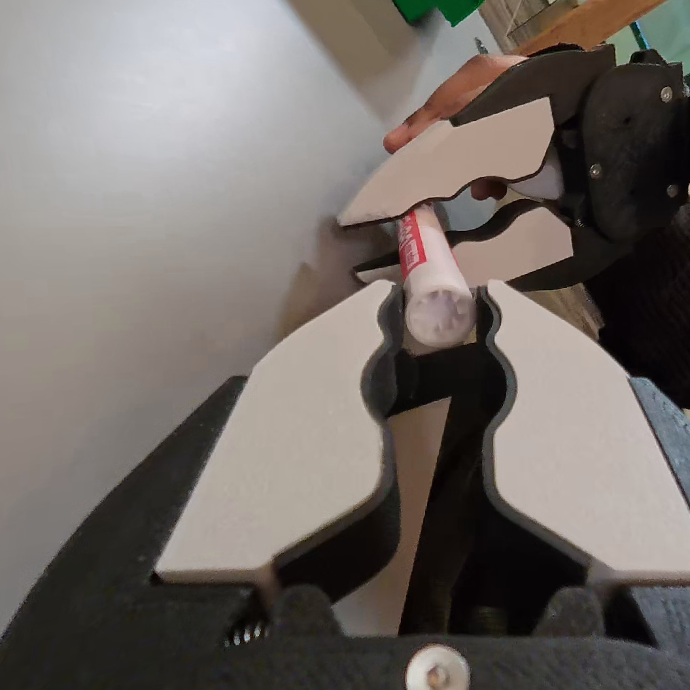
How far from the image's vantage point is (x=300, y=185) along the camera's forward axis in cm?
22.0

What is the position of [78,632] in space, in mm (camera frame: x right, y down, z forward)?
(-27, 31, 66)

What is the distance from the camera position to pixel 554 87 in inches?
7.25

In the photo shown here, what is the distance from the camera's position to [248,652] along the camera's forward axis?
0.06 meters

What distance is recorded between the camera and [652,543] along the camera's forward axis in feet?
0.20

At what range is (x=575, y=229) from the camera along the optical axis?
20.8cm

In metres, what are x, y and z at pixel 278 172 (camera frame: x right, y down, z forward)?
(-0.022, -0.069, 0.213)

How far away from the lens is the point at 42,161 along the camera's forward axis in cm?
15.0

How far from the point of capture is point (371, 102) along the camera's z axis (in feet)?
0.95

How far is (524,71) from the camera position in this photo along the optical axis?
181mm

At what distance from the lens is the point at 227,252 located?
0.18 meters

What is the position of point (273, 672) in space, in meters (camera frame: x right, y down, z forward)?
(-0.006, 0.031, 0.054)
